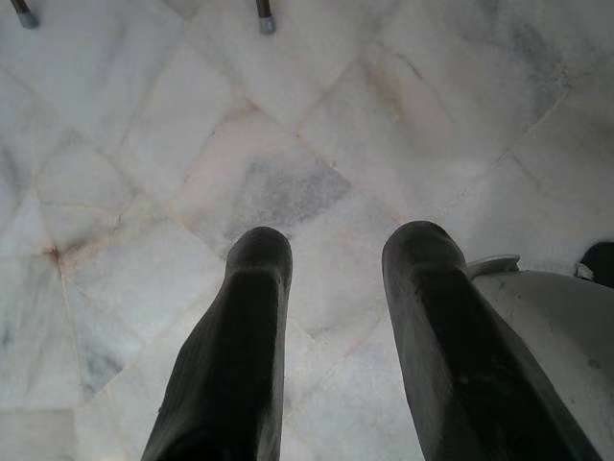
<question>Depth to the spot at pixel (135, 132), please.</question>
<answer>0.671 meters</answer>
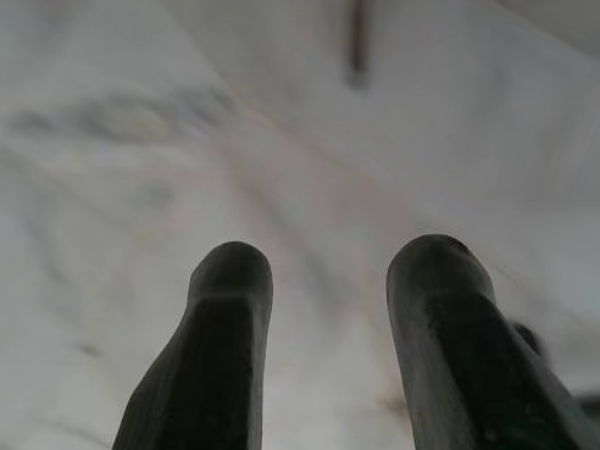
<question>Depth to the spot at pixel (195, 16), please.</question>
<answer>0.804 meters</answer>
